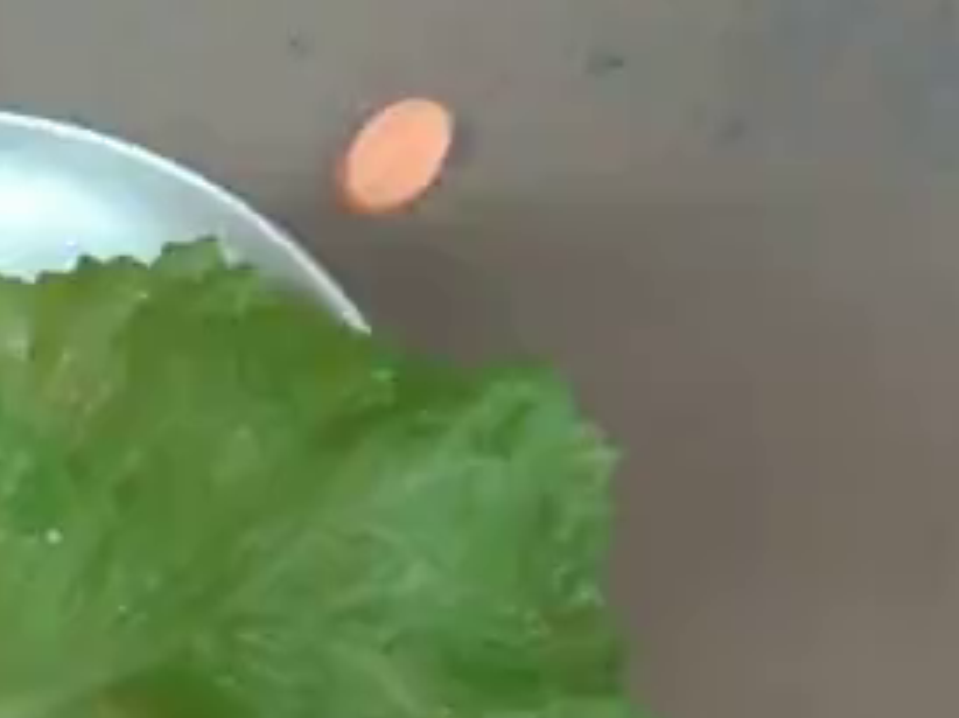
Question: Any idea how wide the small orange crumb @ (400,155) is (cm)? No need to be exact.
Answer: 2 cm

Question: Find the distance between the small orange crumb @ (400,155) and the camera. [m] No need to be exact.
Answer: 0.27 m

